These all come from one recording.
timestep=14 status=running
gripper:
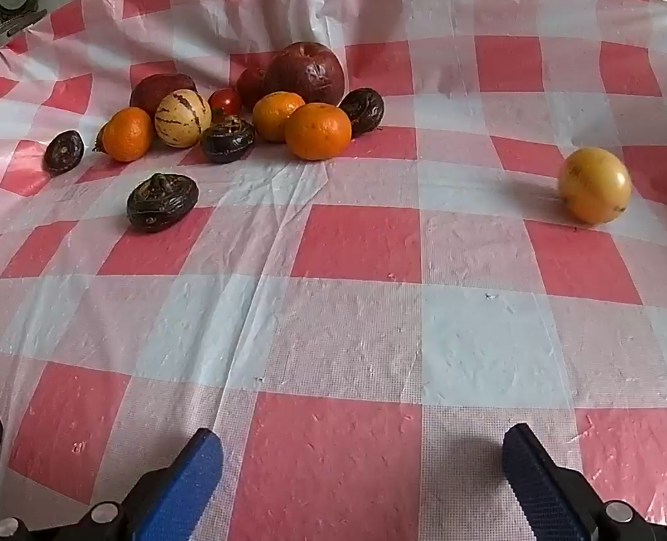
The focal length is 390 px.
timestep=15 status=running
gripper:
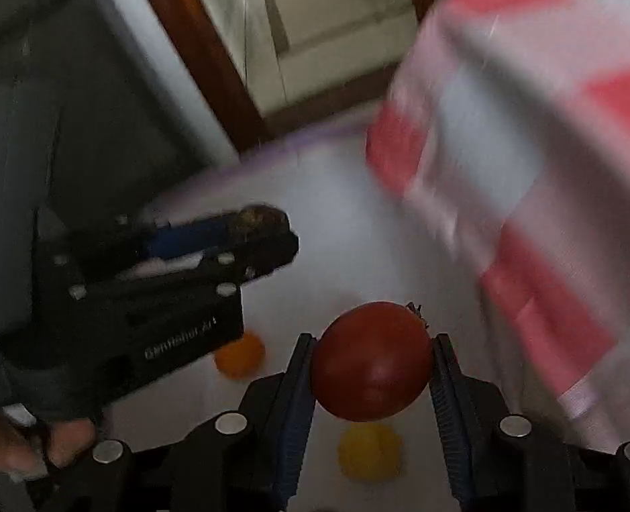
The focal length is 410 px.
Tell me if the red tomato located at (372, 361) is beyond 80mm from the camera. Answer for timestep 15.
yes
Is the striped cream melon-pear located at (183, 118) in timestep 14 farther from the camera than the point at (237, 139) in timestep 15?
no
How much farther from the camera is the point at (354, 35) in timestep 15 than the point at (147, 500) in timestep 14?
1726mm
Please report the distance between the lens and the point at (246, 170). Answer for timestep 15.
352mm
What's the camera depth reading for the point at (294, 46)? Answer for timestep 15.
1966mm
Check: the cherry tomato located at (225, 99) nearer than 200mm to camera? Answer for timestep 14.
no
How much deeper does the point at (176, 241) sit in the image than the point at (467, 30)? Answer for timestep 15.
70mm
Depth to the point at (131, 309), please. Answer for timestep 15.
124mm
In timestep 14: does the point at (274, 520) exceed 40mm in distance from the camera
yes
